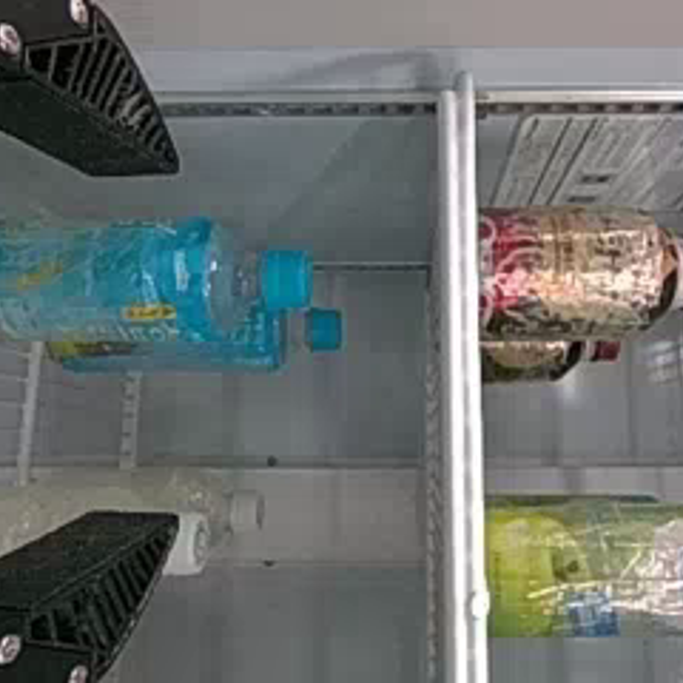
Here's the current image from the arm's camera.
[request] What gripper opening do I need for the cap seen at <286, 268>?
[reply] about 24 millimeters
